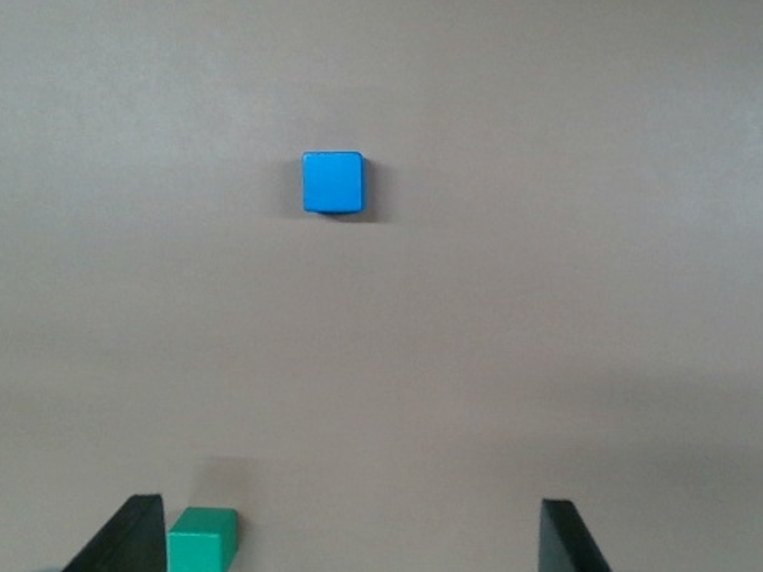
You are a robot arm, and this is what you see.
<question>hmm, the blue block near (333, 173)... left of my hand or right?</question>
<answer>Left</answer>
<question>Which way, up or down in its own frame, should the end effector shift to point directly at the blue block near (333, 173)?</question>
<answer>Up</answer>
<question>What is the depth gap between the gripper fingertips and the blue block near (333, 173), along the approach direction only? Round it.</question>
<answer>15 in</answer>
